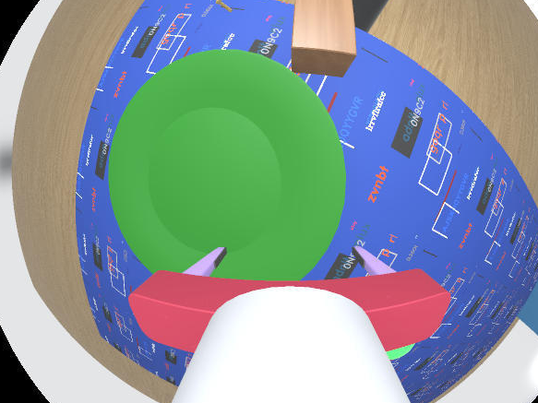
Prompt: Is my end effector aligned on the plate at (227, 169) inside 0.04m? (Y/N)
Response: N.

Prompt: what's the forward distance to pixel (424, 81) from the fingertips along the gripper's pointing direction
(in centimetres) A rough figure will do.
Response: About 1cm.

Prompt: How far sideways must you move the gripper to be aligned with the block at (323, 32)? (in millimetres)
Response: 24mm right.

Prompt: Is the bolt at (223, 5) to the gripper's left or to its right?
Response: Left.

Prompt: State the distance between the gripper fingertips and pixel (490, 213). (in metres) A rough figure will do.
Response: About 0.29m.

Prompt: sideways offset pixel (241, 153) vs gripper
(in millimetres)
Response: 42mm left.

